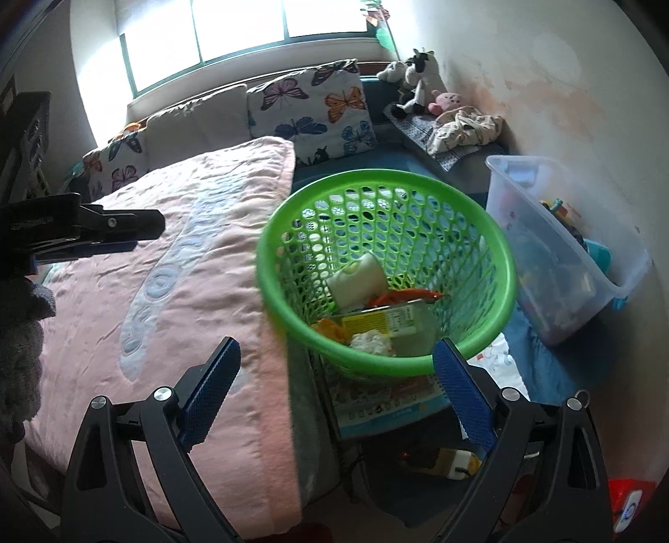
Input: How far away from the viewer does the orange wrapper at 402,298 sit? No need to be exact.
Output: I'd say 0.34 meters.
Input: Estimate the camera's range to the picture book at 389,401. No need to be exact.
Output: The camera is 0.38 meters from the picture book at 389,401.
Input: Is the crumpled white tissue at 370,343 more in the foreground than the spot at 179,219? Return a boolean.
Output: true
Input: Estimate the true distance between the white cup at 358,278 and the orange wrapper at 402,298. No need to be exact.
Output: Close to 0.08 meters.
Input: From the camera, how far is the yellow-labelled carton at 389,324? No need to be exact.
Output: Looks like 0.32 meters.
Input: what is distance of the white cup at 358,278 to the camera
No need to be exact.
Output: The depth is 0.38 meters.
